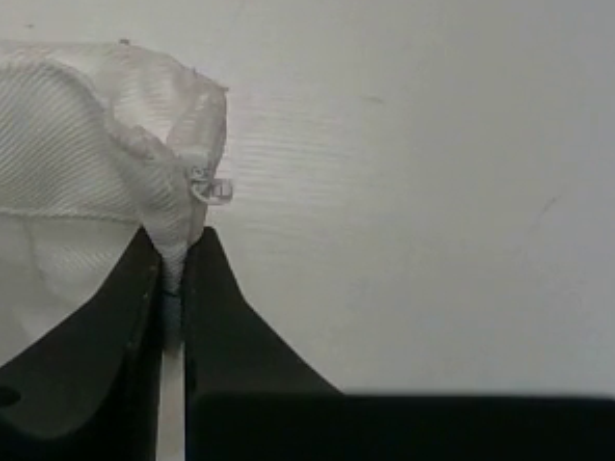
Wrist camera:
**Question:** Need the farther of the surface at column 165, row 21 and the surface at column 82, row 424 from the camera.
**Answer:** surface at column 165, row 21

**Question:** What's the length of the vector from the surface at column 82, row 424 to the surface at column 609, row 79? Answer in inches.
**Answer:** 18.2

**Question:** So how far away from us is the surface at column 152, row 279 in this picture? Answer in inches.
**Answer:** 4.6

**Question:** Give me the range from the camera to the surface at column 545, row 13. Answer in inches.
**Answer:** 18.7

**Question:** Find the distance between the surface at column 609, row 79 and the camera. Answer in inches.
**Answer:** 18.7

